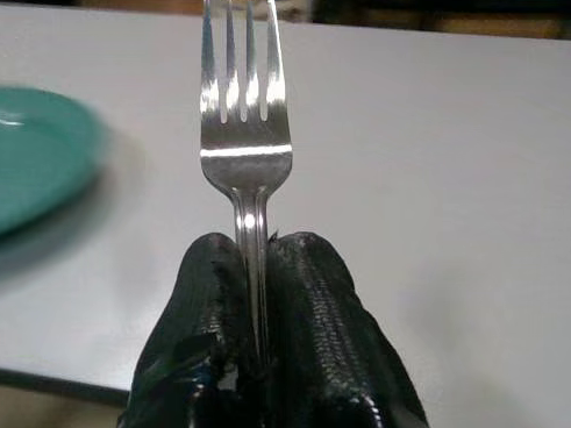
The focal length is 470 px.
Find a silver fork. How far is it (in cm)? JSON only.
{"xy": [247, 151], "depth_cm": 11.7}
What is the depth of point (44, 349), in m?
0.21
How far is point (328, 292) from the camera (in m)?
0.07
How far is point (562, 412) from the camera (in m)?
0.19
